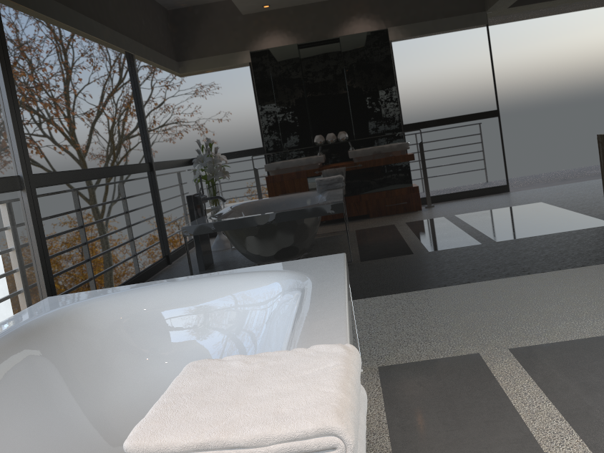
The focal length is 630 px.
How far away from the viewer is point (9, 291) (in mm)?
6923

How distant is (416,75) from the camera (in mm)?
3740

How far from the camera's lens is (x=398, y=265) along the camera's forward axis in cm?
390

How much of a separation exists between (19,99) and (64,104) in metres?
0.28

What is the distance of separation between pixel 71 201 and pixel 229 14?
1.50m

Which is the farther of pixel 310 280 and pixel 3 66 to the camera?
pixel 3 66

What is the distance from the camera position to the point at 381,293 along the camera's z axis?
12.9 ft

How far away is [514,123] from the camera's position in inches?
147

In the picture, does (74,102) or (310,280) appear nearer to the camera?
(310,280)

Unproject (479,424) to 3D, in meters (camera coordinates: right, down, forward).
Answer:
(0.58, 0.64, 2.07)

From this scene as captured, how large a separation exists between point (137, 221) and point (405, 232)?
166cm

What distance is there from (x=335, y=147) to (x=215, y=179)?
0.76 m

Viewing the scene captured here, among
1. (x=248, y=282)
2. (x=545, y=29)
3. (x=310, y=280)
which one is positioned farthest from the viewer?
(x=545, y=29)

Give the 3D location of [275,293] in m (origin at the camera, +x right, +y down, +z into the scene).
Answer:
(-0.10, 0.26, 2.45)

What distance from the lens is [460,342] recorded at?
2864 mm

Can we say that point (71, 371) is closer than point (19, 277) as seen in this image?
Yes

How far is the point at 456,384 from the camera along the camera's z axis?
241cm

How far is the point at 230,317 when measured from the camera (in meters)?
2.55

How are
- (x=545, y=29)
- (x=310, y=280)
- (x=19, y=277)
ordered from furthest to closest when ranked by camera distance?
(x=19, y=277), (x=545, y=29), (x=310, y=280)

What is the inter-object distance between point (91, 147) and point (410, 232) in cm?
202

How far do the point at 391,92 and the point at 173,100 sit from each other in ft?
4.32

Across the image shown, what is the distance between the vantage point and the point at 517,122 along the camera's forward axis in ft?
12.3

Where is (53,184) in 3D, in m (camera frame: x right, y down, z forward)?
(-1.54, -0.26, 3.96)
